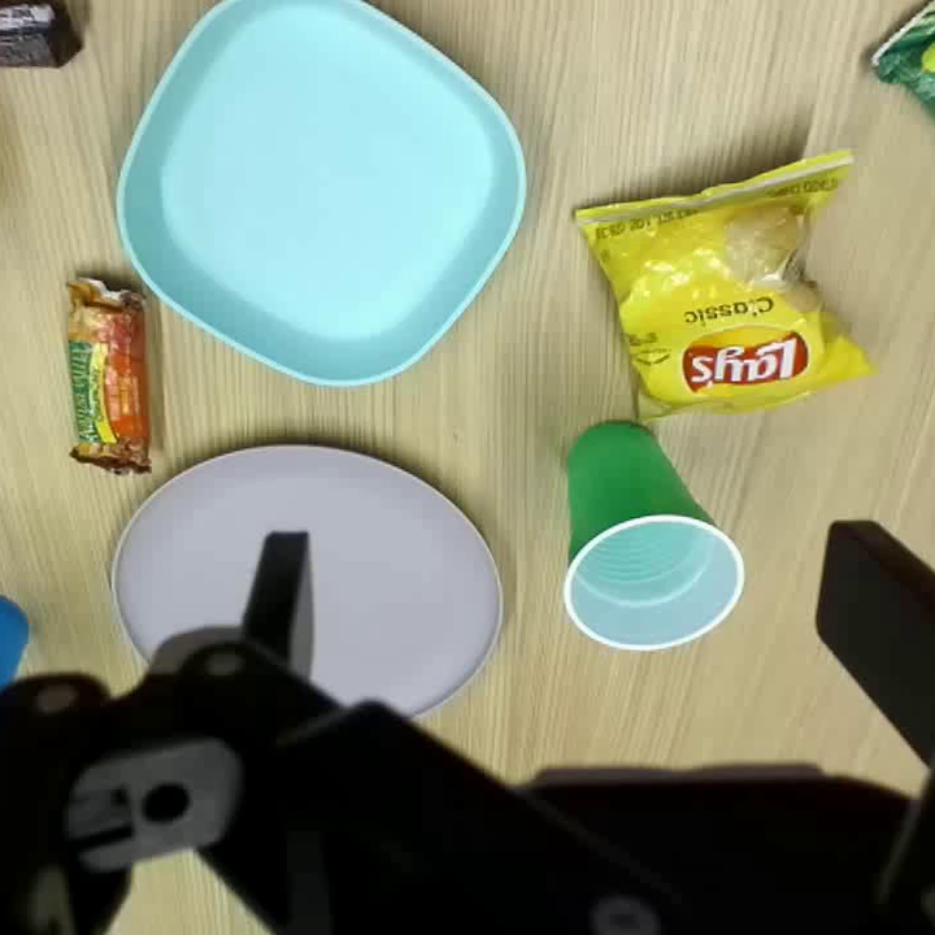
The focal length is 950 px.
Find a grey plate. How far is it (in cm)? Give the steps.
Location: (407, 588)
Edges: (127, 526), (502, 613)
Apparent span = sqrt((502 - 127)**2 + (613 - 526)**2) = 385 px
True span ~ 25.7 cm
Distance from the camera = focal length * true span / apparent span = 950 * 25.7 / 385 = 63.4 cm
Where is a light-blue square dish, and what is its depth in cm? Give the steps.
Location: (320, 199)
Edges: (158, 84), (479, 289)
Apparent span = sqrt((479 - 158)**2 + (289 - 84)**2) = 381 px
True span ~ 18.8 cm
Distance from the camera = focal length * true span / apparent span = 950 * 18.8 / 381 = 46.9 cm
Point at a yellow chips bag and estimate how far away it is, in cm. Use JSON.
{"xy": [740, 346], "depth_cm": 49.6}
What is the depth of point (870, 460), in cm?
58.4
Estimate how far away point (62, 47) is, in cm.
45.2
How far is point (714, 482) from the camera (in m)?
0.597
